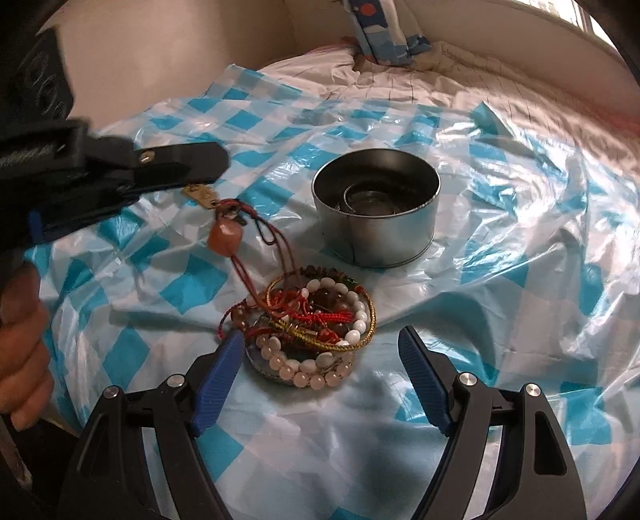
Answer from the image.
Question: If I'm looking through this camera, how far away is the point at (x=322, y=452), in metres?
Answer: Depth: 0.091 m.

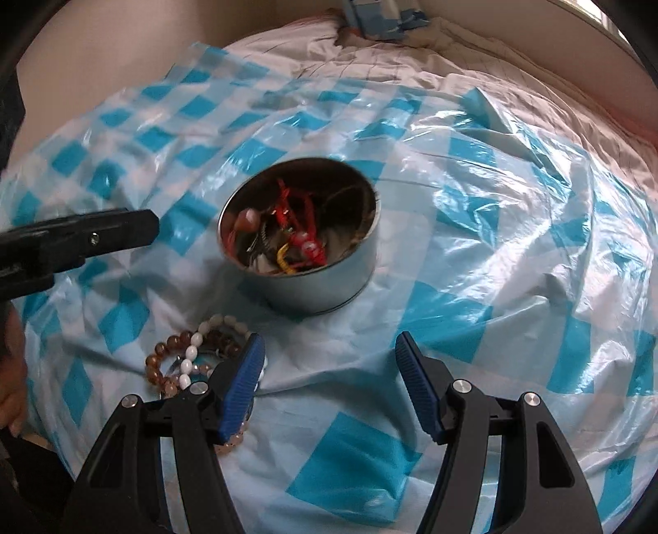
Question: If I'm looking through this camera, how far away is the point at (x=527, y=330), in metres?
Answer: Depth: 0.111 m.

